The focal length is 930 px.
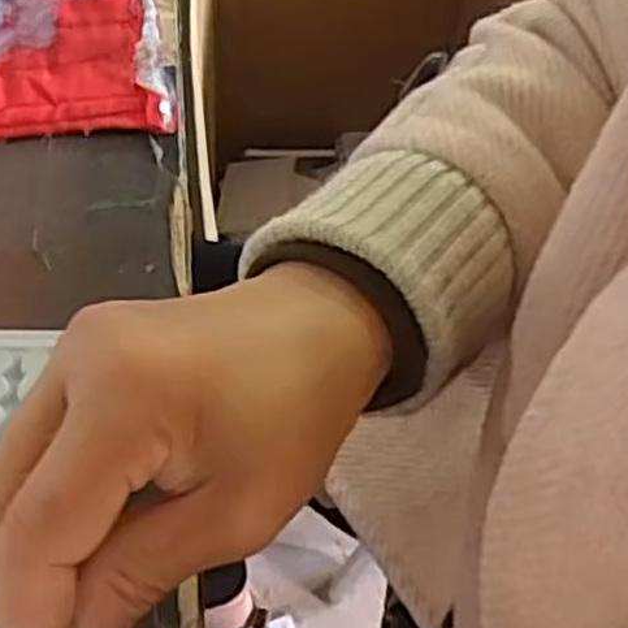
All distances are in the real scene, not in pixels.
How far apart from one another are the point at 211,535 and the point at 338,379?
5.1 cm

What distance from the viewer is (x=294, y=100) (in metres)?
1.169

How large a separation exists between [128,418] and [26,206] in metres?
0.241

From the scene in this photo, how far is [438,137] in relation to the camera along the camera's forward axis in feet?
1.026

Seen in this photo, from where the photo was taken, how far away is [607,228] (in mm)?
255

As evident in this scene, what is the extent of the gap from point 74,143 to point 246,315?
23.2cm

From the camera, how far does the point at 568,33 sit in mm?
343

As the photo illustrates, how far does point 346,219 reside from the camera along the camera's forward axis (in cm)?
27.8

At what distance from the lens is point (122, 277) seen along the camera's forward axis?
1.346ft

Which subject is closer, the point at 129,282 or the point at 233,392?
the point at 233,392

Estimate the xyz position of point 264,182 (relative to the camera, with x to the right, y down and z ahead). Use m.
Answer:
(-0.064, -0.169, 1.187)

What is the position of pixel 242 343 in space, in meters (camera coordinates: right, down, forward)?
(-0.018, 0.007, 0.233)

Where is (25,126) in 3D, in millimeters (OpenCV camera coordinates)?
(-143, -93, 441)

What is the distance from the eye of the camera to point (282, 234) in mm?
288

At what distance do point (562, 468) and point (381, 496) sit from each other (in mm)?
196

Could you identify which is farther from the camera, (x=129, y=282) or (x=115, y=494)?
(x=129, y=282)

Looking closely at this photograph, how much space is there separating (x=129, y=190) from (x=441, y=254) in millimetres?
199

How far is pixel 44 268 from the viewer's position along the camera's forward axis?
408mm

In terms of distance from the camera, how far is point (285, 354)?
23.9 cm

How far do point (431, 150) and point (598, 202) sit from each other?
0.068 m
